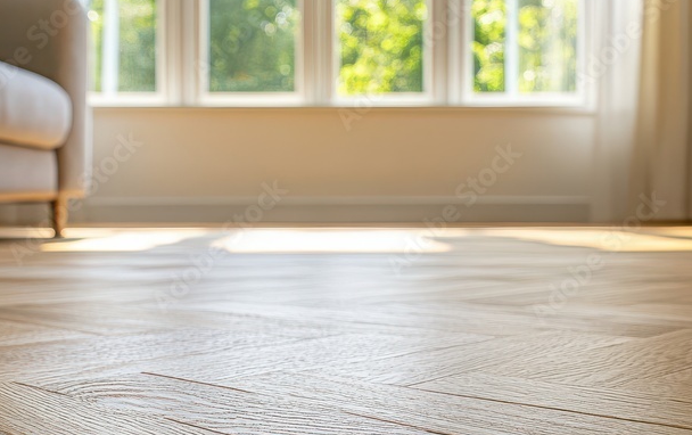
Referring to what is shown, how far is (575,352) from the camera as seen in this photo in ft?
2.18

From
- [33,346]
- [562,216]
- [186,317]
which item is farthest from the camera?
[562,216]

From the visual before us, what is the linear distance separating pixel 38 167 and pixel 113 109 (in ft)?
3.98

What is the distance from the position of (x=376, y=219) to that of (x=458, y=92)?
0.54 meters

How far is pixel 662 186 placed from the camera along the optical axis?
10.8ft

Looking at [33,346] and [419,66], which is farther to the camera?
[419,66]

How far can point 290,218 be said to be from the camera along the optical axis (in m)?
3.40

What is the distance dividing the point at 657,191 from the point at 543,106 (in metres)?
0.48

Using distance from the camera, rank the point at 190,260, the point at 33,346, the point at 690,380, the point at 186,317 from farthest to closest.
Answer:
the point at 190,260 > the point at 186,317 > the point at 33,346 > the point at 690,380

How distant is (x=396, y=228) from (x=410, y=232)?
0.98 ft

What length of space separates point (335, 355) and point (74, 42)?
192 cm

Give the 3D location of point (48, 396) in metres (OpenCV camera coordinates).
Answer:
(-0.15, 0.09, 0.50)

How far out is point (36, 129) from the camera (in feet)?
6.92

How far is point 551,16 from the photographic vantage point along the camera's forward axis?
353 cm

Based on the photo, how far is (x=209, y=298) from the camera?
101cm

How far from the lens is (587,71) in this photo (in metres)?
3.44

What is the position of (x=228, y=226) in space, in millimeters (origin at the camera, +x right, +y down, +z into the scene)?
(-384, 28, 3180)

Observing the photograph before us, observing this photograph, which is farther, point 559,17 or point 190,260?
point 559,17

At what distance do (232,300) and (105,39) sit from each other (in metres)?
2.74

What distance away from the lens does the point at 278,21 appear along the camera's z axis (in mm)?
3507

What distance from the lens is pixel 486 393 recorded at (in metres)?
0.52

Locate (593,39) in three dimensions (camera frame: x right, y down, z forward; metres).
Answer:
(0.86, -0.62, 3.40)

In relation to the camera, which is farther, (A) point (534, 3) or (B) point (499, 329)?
(A) point (534, 3)
